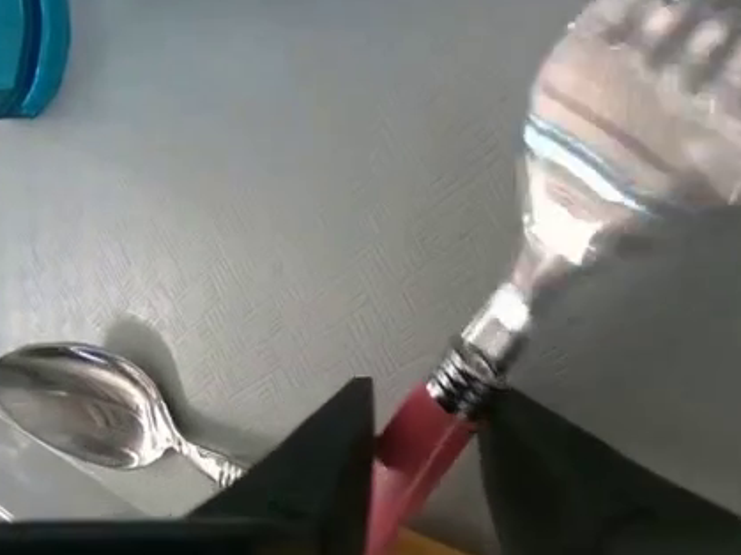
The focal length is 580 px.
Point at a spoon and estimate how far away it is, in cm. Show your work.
Location: (71, 403)
Edges: (100, 466), (137, 367)
Size in pixels = sqrt((137 - 100)^2 + (466 - 367)^2) = 106 px
Actual size: about 3.2 cm
Distance from the camera = focal length * actual size / size in pixels = 580 * 3.2 / 106 = 17.5 cm
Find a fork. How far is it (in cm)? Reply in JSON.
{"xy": [503, 334], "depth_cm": 8.8}
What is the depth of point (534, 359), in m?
0.11
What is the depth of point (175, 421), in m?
0.17
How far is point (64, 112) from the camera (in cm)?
17.0
